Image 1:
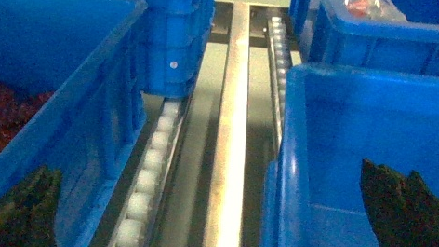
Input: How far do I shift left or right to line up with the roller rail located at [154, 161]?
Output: Approximately 40 millimeters to the left.
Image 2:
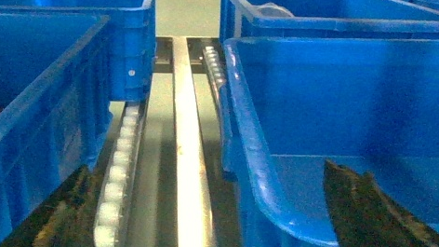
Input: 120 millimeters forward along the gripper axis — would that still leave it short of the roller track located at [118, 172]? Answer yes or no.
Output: yes
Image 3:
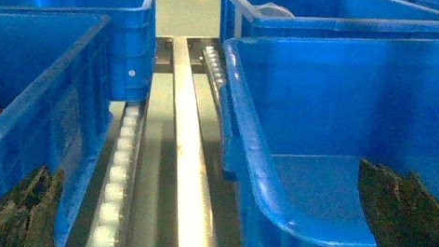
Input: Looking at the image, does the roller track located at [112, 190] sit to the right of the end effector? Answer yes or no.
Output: no
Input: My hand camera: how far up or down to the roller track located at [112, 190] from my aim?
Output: Approximately 249 millimeters down.
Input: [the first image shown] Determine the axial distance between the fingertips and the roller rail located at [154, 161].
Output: Approx. 279 millimeters.
